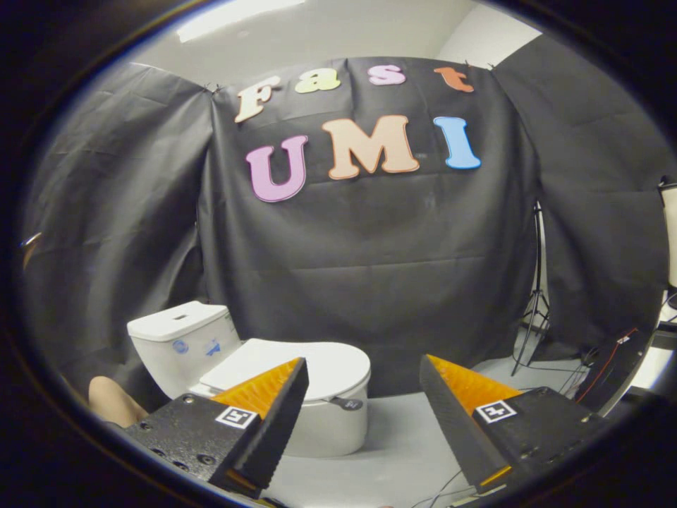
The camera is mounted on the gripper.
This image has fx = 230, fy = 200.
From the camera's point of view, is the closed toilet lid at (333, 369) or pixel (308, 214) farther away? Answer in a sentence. Between pixel (308, 214) and the closed toilet lid at (333, 369), the more distant from the lens is pixel (308, 214).
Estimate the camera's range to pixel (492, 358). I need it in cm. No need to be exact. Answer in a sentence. Pixel (492, 358) is at a depth of 81cm.
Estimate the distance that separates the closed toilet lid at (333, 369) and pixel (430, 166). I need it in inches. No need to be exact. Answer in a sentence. The estimated distance from pixel (430, 166) to the closed toilet lid at (333, 369) is 33in.
